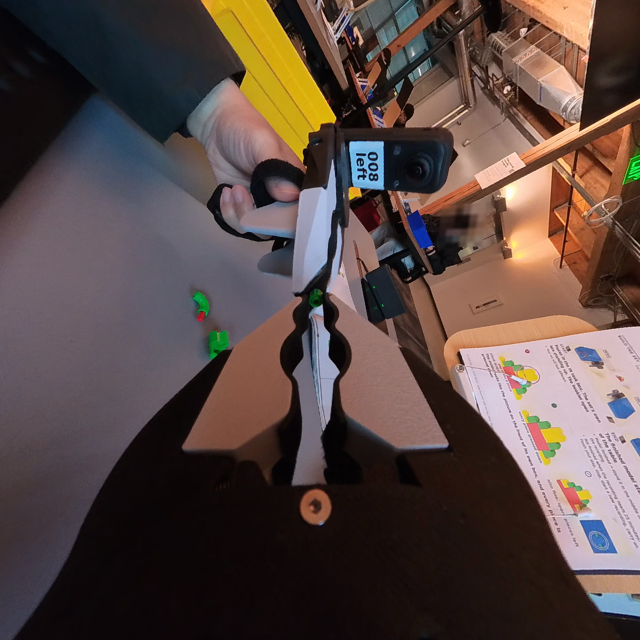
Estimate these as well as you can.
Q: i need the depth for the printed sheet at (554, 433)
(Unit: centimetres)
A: 37.6cm
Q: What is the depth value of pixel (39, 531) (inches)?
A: 4.7in
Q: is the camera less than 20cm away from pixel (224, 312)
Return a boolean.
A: False
